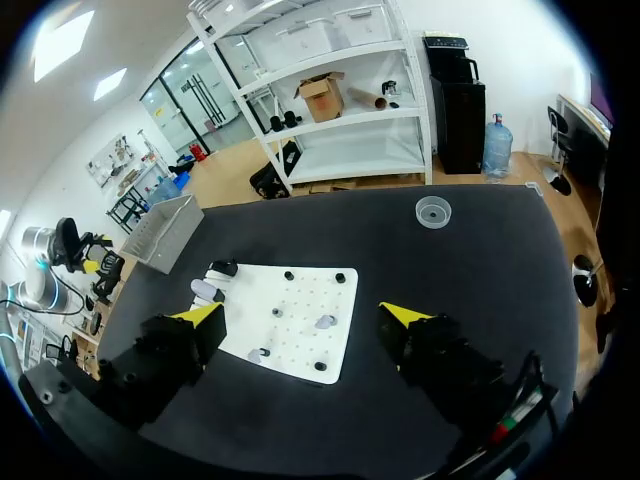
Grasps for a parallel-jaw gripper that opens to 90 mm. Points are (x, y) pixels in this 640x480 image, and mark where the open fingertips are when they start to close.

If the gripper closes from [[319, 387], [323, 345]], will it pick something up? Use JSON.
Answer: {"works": true}

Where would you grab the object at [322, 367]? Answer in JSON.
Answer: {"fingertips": [[322, 354], [322, 379]]}

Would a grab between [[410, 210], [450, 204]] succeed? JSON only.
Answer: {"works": true}

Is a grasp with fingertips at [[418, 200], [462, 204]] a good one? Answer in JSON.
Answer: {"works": false, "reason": "slips"}

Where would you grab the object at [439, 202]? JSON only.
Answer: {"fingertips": [[409, 209], [456, 215]]}

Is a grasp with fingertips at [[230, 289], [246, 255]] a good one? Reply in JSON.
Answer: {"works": true}

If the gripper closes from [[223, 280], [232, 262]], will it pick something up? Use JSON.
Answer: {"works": true}

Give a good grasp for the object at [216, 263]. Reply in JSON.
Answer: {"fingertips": [[211, 273], [246, 265]]}

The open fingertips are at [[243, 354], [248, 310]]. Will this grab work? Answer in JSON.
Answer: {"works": false, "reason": "misses"}

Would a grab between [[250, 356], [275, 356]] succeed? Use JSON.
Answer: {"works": true}

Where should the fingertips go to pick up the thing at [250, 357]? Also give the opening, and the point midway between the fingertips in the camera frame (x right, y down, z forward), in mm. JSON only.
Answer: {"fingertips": [[251, 346], [275, 369]], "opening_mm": 51, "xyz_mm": [-59, 163, 238]}

